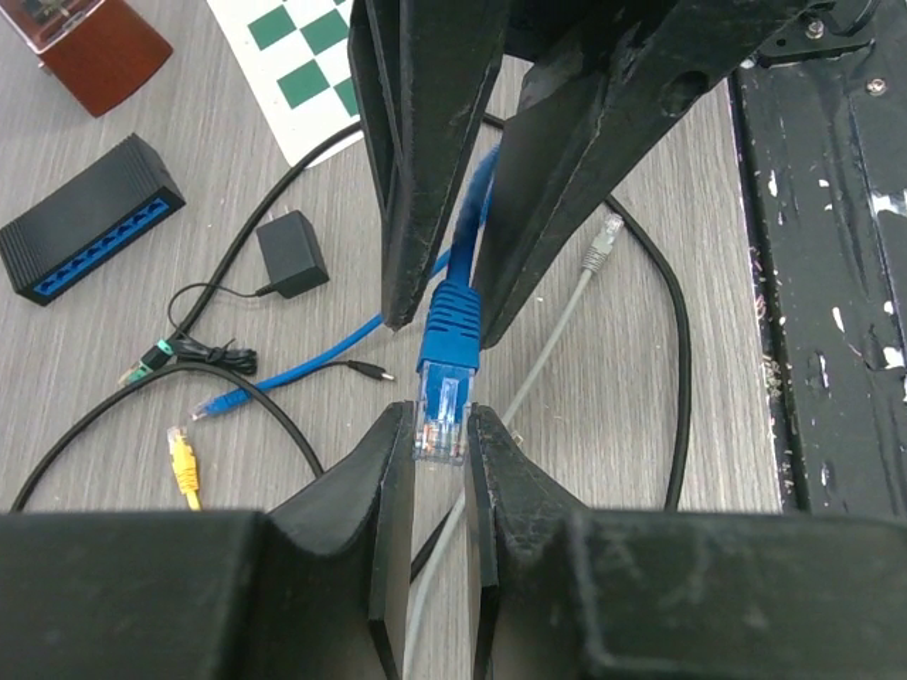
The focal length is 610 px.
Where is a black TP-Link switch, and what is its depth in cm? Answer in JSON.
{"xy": [118, 197], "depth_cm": 46.5}
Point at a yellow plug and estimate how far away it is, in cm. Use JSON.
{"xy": [177, 438], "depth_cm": 40.3}
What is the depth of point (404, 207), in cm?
13.2
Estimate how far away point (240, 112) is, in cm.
50.2
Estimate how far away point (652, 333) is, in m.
0.372
